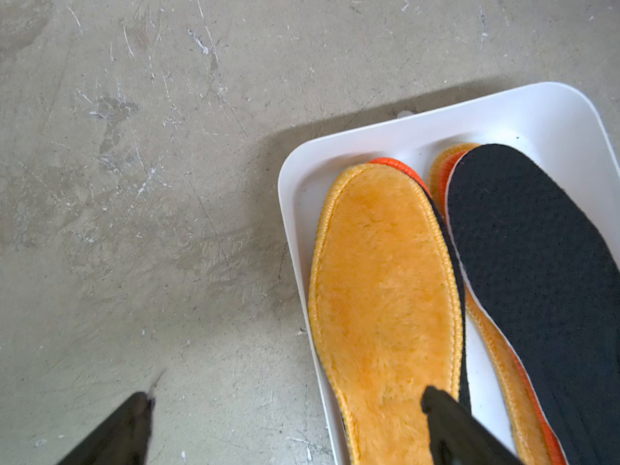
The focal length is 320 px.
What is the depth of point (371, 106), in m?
0.230
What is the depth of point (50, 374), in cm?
21.1
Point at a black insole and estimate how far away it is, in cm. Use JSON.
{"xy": [553, 298], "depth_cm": 17.7}
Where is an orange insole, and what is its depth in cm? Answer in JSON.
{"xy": [382, 298], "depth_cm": 17.2}
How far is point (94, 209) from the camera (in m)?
0.228
